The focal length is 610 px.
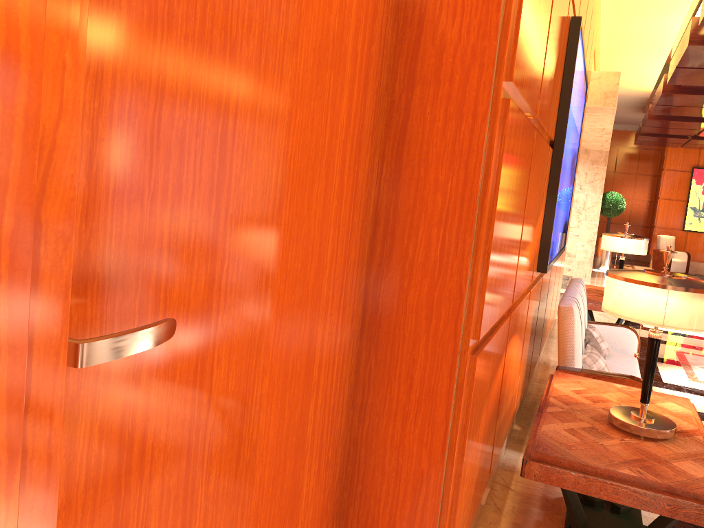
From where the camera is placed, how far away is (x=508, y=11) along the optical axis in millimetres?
1781

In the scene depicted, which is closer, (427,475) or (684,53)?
(427,475)

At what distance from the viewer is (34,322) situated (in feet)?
1.24

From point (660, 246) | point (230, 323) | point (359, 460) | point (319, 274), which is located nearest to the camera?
point (230, 323)

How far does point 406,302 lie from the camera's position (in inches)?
75.2

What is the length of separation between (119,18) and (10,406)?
2.22 ft

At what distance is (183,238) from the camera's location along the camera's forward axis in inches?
41.9

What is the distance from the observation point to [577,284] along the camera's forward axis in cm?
468

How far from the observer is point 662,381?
222 inches

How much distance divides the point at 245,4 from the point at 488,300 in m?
1.22

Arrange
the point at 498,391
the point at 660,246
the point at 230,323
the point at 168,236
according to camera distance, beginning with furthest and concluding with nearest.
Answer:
the point at 660,246 → the point at 498,391 → the point at 230,323 → the point at 168,236

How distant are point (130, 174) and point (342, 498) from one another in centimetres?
150

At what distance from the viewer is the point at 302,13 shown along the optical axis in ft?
4.42

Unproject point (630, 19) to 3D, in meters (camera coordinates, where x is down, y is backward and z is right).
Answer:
(-3.07, -8.51, 3.89)

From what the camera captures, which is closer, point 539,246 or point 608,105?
point 539,246

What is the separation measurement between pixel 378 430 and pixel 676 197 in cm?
1727

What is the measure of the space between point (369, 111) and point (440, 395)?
893 millimetres

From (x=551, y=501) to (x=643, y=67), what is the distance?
10.3 metres

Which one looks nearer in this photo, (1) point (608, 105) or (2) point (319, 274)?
(2) point (319, 274)

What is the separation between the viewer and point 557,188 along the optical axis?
348 centimetres

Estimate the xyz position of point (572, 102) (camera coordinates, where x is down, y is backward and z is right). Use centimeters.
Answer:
(-83, -370, 134)

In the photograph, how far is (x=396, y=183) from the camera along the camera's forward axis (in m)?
1.90

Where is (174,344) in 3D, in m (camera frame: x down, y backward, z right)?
(0.19, -1.08, -0.32)
